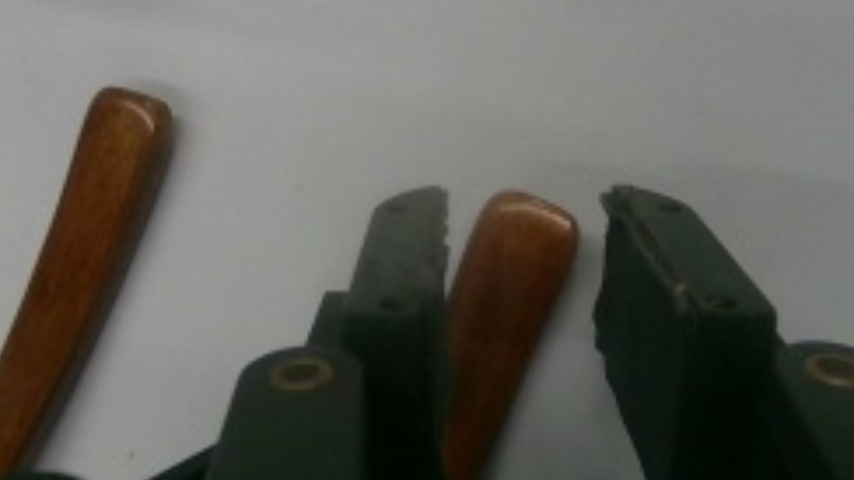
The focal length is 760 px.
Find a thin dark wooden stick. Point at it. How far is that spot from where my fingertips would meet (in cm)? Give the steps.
Where the fingertips would meet: at (519, 242), depth ≈ 11.2 cm
Thin dark wooden stick: at (110, 187), depth ≈ 12.9 cm
Forward = object depth − fingertip depth = 12.9 − 11.2 = 1.7 cm
Right of the fingertips ≈ -6.8 cm
Down from the fingertips ≈ -0.8 cm
Straight-line distance = √(forward² + right² + down²) = √(1.7² + (-6.8)² + (-0.8)²) = 7.1 cm
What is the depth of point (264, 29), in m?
0.138
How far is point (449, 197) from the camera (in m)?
0.125
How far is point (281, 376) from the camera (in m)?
0.069
